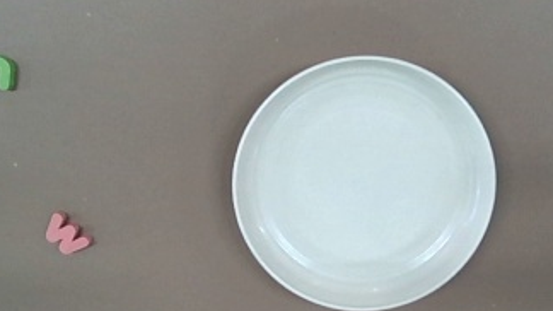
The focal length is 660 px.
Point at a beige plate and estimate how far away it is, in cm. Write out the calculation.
Pixel: (362, 183)
Edge pixels: (231, 184), (495, 184)
Size in pixels = 495 - 231 = 264 px
Real size: about 20.1 cm
Distance from the camera = focal length * real size / size in pixels = 660 * 20.1 / 264 = 50.3 cm
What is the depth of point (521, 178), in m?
0.521
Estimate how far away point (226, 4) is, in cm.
48.4
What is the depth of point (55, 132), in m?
0.513
